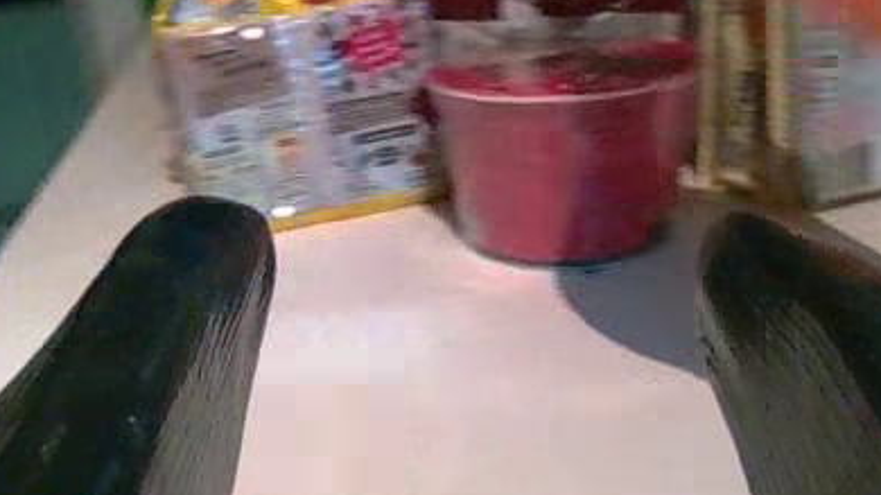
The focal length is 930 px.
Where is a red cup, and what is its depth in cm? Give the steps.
Pixel: (568, 143)
Endpoints: (448, 170), (690, 143)
Apparent size = √((690 - 448)² + (170 - 143)²) = 244 px
Actual size ≈ 10.8 cm
Depth = focal length × actual size / apparent size = 930 × 10.8 / 244 = 41.2 cm
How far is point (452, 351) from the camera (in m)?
0.35
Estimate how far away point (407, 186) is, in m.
0.49
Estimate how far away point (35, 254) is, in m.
0.48
